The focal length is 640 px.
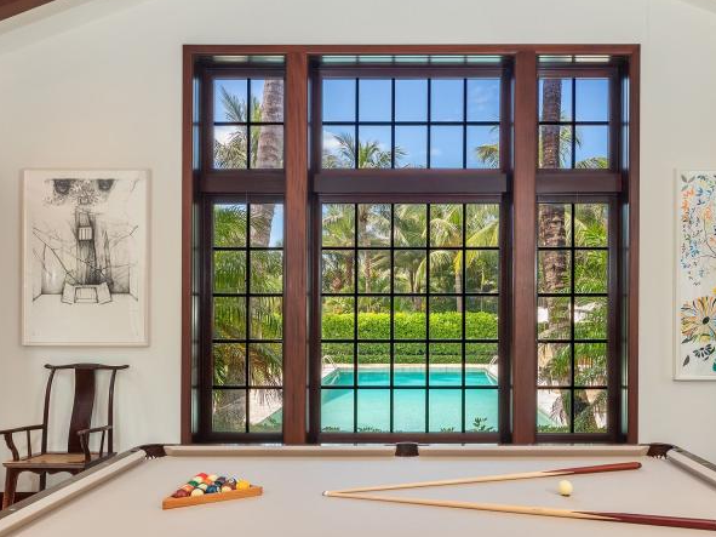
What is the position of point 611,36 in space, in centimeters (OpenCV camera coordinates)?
(166, -150, 423)

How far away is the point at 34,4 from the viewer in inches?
160

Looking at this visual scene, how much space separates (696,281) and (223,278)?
314 centimetres

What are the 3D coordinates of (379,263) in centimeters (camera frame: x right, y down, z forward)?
(15, -3, 440)

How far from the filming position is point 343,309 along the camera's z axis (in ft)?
14.4

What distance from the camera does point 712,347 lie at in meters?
3.98

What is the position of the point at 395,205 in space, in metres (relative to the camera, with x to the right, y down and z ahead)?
(0.26, -0.42, 4.41)

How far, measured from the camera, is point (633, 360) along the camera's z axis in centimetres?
405

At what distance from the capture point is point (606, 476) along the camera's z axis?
2291mm

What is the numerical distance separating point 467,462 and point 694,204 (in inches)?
102

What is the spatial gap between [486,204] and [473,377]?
1186 millimetres

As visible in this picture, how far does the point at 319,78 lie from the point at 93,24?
1510 millimetres

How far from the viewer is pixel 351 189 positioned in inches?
172

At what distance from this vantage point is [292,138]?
4344 millimetres

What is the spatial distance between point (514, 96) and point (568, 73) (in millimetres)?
465

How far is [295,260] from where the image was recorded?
4279 millimetres

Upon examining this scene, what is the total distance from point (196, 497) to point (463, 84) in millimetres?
3371

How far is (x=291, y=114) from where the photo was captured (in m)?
4.35
